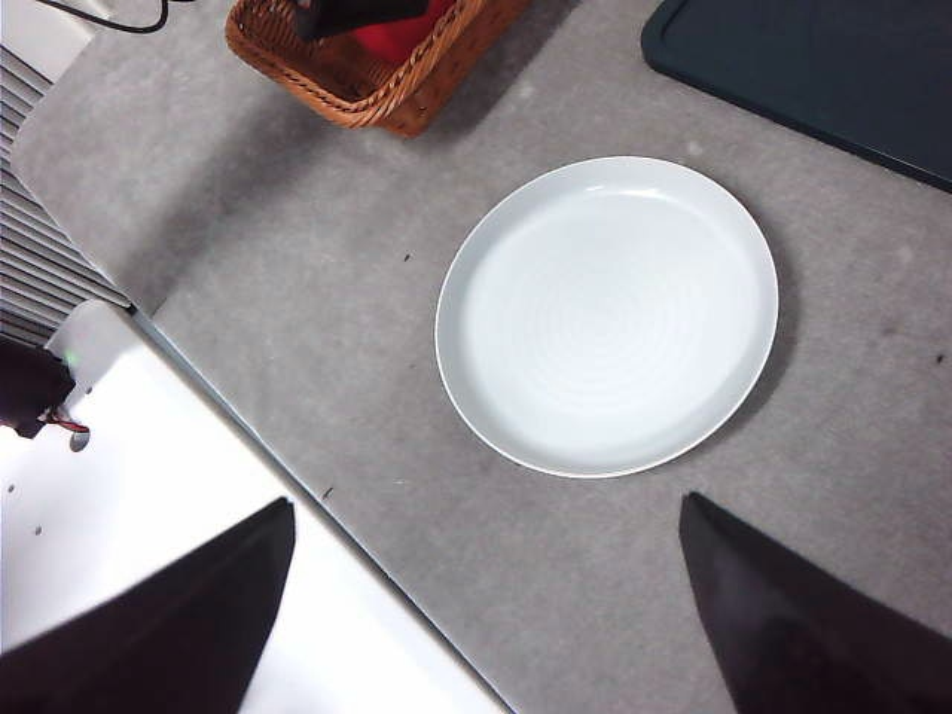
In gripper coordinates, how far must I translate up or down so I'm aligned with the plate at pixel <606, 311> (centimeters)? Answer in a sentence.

Move 4 cm down.

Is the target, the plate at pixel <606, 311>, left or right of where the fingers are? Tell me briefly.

Right, judging by the image.

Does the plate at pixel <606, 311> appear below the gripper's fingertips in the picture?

No.

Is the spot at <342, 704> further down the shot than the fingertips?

Yes.

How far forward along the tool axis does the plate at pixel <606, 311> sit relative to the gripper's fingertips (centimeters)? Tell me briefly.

The plate at pixel <606, 311>: 25 cm.

